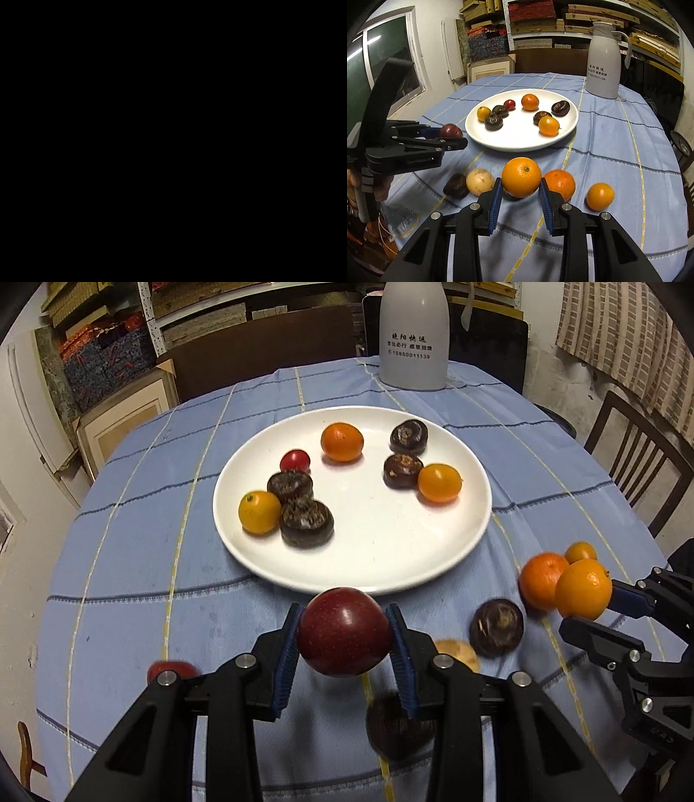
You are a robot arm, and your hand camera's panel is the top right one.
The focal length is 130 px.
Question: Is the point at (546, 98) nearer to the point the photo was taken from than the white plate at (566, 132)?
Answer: No.

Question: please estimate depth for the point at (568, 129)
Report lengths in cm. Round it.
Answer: 23 cm.

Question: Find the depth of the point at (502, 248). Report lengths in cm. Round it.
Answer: 13 cm.

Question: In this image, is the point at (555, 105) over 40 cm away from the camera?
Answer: No.

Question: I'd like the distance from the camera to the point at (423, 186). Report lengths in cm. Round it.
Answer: 20 cm.

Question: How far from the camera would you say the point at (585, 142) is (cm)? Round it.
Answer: 24 cm.

